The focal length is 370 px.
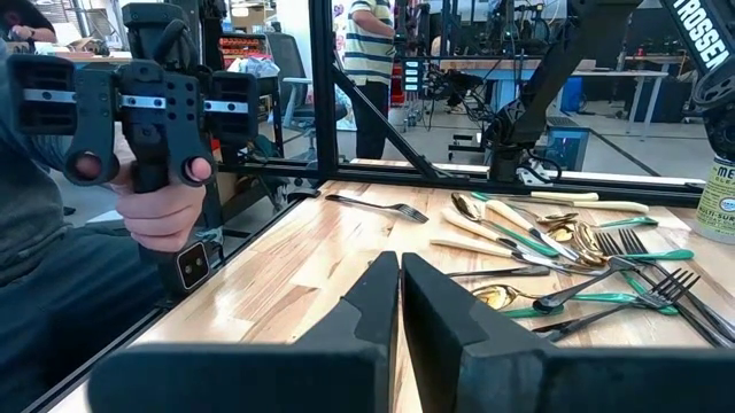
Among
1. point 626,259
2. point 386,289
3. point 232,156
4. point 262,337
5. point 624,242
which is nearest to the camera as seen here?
point 386,289

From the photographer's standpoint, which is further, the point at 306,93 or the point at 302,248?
the point at 306,93

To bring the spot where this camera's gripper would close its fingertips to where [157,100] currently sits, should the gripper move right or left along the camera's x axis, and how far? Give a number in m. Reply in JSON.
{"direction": "left", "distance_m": 0.158}

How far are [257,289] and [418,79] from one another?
2199mm

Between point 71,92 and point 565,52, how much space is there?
59.0 cm

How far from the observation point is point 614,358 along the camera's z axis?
3.5 cm

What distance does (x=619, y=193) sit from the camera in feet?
2.180

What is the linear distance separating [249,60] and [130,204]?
2.074 metres

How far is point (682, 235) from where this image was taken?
540 mm

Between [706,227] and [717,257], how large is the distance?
0.215 feet

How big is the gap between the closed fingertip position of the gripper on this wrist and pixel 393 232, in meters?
0.459

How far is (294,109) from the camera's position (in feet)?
11.013

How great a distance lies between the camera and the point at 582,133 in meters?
2.409

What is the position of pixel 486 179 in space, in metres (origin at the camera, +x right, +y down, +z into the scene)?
(0.236, -0.050, 0.735)

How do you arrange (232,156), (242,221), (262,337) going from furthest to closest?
(242,221), (232,156), (262,337)

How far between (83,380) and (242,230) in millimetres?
2041

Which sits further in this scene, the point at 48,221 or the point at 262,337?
the point at 48,221

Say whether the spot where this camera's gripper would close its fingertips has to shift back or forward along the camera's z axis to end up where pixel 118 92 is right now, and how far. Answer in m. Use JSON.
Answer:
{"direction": "forward", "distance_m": 0.148}

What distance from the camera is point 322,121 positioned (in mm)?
771

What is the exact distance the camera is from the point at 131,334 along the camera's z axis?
36.1 centimetres

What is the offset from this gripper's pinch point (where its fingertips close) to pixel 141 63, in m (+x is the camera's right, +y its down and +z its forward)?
(-0.166, -0.117, 0.148)

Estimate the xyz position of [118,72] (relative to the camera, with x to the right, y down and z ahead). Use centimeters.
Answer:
(-17.1, -9.1, 25.6)

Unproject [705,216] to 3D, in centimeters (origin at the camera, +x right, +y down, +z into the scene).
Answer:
(48.4, 1.6, 52.9)

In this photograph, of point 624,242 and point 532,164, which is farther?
point 532,164

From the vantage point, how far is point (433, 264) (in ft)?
1.573

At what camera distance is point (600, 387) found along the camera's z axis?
3.5 centimetres

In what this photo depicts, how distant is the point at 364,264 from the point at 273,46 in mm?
3291
